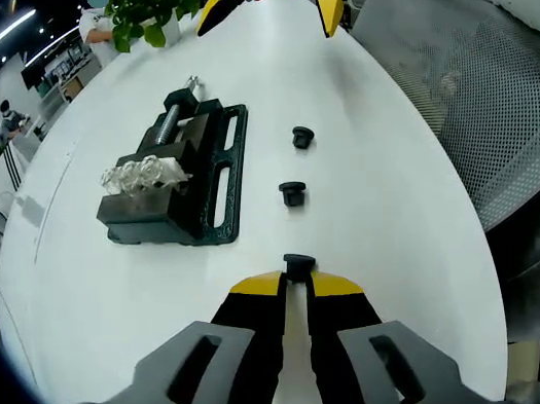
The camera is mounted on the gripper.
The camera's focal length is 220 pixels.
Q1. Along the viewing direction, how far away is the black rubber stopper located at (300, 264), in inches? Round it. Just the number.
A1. 5

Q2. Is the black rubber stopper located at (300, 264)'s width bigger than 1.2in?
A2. Nope.

